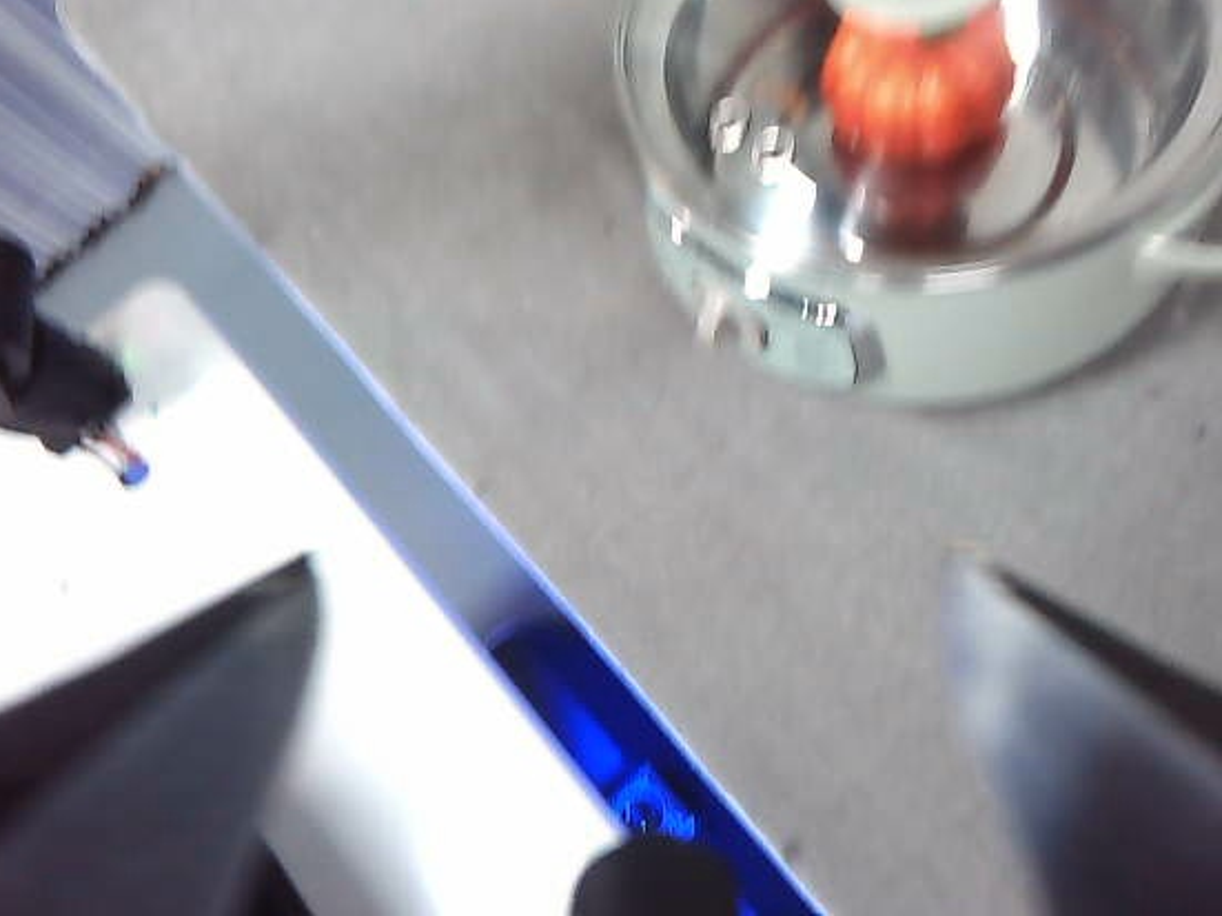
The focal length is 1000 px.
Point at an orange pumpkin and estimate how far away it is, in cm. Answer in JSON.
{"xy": [914, 96], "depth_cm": 41.5}
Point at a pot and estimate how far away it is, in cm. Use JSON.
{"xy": [963, 282], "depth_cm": 34.1}
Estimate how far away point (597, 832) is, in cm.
43.2
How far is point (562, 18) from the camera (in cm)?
60.7
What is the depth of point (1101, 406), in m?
0.447
